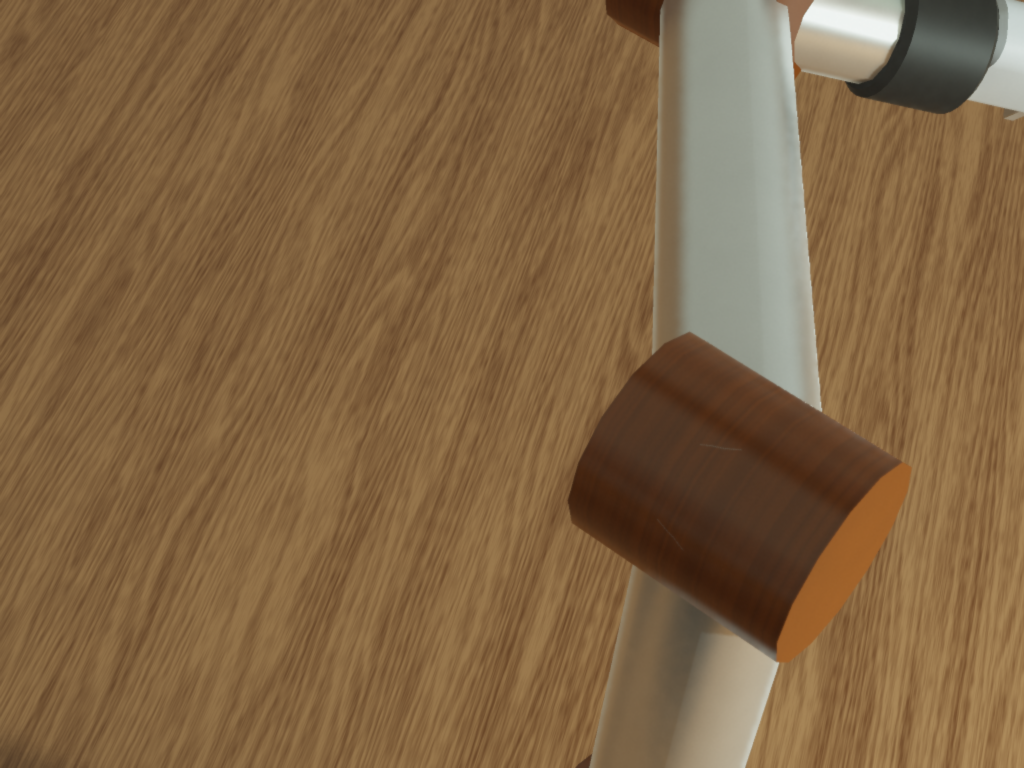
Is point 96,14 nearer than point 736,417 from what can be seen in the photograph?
No

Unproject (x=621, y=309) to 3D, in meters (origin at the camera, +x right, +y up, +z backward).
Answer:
(0.065, 0.044, -1.139)

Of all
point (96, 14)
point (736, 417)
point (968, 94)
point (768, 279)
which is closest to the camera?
point (736, 417)

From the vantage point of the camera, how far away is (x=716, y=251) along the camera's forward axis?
596mm

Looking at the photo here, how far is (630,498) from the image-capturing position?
52.6 centimetres

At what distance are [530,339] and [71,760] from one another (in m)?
0.36

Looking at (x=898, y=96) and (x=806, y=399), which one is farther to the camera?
(x=898, y=96)

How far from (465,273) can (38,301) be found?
0.25 metres

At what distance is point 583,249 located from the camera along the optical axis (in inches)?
46.04

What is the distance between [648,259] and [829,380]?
13.7 cm

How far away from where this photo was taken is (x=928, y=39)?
78.0 centimetres

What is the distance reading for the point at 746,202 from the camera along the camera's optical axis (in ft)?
2.02

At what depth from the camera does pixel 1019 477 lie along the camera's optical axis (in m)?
1.07

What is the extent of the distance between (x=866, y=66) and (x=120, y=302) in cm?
51.1

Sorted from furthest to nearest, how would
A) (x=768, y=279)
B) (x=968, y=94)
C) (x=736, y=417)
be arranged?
(x=968, y=94), (x=768, y=279), (x=736, y=417)

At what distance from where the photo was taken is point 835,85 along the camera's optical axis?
1278mm

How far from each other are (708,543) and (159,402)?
0.62 meters

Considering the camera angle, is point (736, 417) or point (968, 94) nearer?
point (736, 417)

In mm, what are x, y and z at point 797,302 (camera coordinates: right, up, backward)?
(88, 25, -587)

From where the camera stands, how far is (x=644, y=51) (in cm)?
129.2

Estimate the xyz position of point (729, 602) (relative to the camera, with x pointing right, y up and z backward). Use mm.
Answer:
(59, -59, -520)

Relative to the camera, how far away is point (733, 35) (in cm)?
70.0

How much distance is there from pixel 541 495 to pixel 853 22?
365 millimetres
